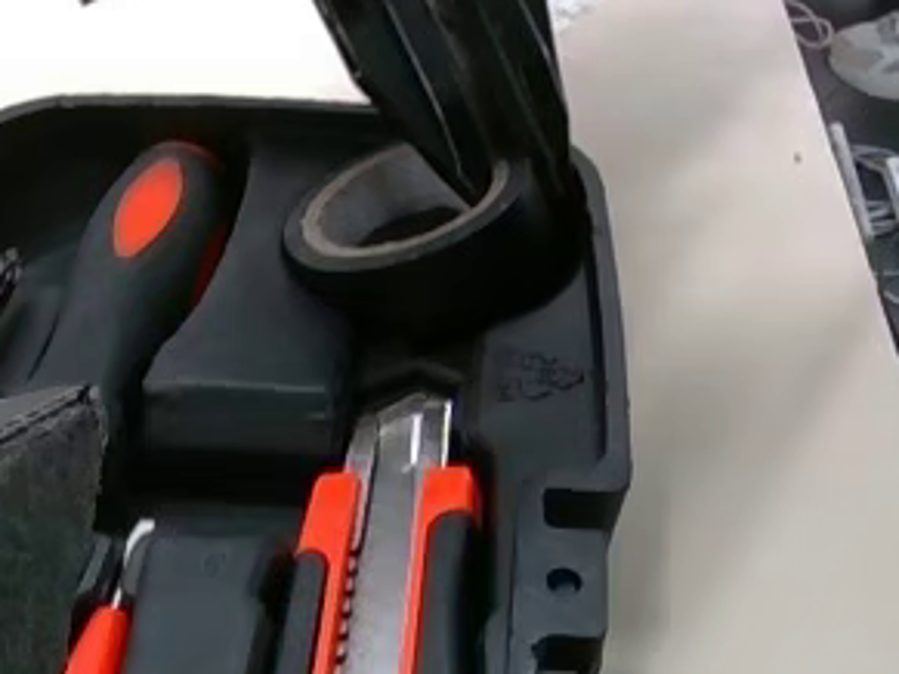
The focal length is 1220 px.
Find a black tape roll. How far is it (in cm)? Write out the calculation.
Pixel: (421, 264)
Opposite edges: (320, 294), (533, 188)
Size in the image = sqrt((533 - 320)^2 + (294 - 188)^2) = 238 px
True size ≈ 4.3 cm
Depth = focal length * true size / size in the image = 1220 * 4.3 / 238 = 22.0 cm
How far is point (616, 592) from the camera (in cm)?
23.3
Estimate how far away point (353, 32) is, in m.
0.22
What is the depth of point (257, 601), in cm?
18.4
